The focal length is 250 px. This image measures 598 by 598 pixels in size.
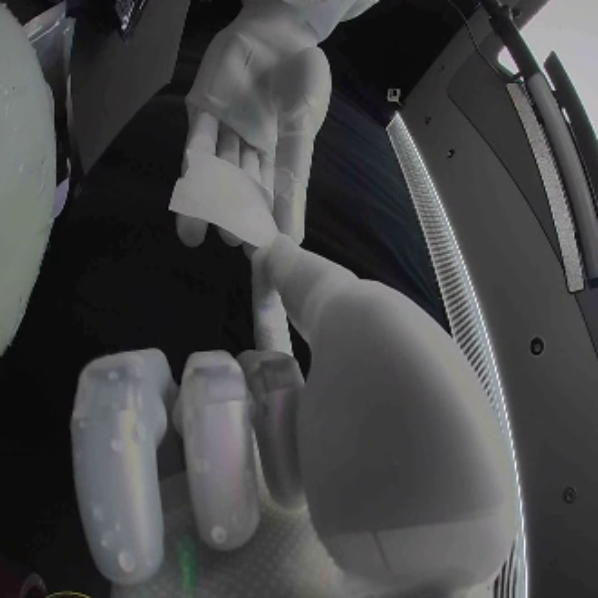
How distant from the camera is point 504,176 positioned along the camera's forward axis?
1.159 metres

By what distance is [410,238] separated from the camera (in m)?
1.590

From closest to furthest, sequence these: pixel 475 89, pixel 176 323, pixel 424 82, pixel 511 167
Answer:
pixel 176 323, pixel 511 167, pixel 475 89, pixel 424 82

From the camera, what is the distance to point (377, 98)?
2.375 meters

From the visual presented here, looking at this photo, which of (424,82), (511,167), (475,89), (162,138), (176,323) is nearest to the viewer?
(176,323)

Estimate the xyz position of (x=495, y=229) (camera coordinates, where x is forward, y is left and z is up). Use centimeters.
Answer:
(118.5, -119.6, 37.8)

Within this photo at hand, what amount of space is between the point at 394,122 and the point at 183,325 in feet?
9.384

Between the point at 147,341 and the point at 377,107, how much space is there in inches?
116.93

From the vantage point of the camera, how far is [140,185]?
69.8 cm

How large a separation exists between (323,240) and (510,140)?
1.434m

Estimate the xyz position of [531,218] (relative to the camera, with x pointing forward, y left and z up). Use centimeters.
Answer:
(96.7, -129.6, 40.9)

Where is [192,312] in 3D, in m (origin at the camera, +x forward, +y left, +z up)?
(0.637, 0.291, -0.026)

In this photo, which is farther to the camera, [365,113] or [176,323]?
[365,113]

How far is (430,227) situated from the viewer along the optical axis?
168.3 centimetres

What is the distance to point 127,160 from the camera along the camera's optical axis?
0.709 metres

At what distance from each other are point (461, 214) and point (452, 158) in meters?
0.461

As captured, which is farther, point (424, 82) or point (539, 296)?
point (424, 82)

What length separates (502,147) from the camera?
1.181 metres

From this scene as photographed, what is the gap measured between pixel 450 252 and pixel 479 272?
0.261m

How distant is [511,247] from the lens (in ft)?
3.515

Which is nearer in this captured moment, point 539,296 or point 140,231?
point 140,231

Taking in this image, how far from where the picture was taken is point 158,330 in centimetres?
56.4

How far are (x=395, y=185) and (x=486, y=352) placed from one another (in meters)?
1.299
